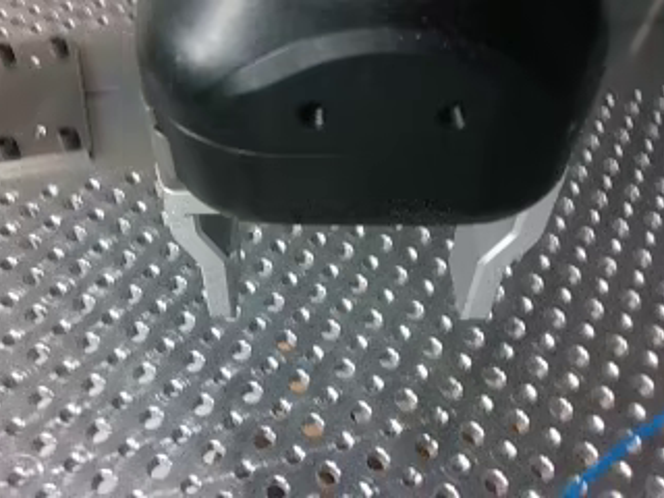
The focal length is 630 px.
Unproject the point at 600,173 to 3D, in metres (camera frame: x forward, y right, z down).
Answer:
(0.349, 0.144, -0.041)

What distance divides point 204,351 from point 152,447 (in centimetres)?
4.4

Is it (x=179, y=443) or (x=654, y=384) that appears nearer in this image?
(x=179, y=443)

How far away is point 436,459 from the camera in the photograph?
0.798 ft

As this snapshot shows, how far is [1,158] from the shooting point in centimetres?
30.9

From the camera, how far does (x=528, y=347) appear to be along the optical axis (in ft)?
0.912

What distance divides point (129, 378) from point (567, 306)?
19.6 cm

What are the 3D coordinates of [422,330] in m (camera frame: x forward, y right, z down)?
(0.278, 0.040, 0.036)

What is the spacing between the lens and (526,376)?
26.9cm

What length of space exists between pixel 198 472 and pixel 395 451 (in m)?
0.076

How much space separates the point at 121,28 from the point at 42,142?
0.365 ft

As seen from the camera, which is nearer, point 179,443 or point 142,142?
point 179,443

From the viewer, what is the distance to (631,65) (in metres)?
0.413

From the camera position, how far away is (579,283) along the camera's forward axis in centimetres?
30.2

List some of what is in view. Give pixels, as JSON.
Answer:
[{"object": "blue cable", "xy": [644, 430]}]

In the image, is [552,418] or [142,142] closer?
[552,418]

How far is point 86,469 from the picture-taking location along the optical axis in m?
0.227

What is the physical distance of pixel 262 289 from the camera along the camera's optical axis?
283mm
